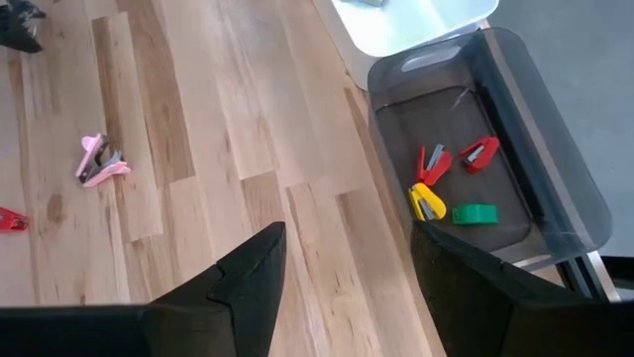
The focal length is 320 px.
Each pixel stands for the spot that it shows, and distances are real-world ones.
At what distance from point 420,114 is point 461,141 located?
0.050m

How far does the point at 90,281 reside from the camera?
0.318 metres

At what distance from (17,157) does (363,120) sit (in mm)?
383

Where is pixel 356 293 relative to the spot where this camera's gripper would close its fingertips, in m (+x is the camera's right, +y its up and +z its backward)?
(0.022, -0.091, -0.198)

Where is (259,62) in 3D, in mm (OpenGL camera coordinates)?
(-73, 132, -366)

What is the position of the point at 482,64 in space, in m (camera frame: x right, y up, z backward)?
(0.163, 0.116, -0.325)

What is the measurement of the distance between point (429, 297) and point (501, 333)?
0.101ft

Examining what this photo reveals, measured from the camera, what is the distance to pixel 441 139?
335mm

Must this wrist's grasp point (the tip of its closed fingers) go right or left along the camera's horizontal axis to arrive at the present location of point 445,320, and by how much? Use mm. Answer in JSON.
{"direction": "right", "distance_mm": 21}

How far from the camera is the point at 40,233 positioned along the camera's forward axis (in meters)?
0.330

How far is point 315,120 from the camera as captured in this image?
0.348m

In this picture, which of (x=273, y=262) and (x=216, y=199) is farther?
(x=216, y=199)

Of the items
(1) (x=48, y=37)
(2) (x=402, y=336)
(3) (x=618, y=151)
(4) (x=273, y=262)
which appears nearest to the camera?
(4) (x=273, y=262)

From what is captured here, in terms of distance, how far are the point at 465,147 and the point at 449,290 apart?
11.16 inches

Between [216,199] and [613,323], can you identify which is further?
[216,199]

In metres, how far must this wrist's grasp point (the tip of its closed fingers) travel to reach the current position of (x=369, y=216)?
0.217

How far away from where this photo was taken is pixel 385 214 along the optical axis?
323 millimetres

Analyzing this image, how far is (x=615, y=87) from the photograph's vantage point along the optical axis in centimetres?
123.4

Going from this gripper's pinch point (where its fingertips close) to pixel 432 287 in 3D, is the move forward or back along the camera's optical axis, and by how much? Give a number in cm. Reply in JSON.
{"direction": "back", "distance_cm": 2.0}

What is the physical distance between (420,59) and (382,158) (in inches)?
3.98

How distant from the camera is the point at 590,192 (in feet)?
0.800

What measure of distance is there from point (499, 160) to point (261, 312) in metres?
0.321

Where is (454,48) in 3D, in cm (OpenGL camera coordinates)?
(12.1, 12.0, -29.3)

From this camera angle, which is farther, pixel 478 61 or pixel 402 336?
pixel 478 61

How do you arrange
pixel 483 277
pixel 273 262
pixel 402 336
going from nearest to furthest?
pixel 483 277
pixel 273 262
pixel 402 336

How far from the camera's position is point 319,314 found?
0.996 ft

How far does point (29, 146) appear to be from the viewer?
0.353 m
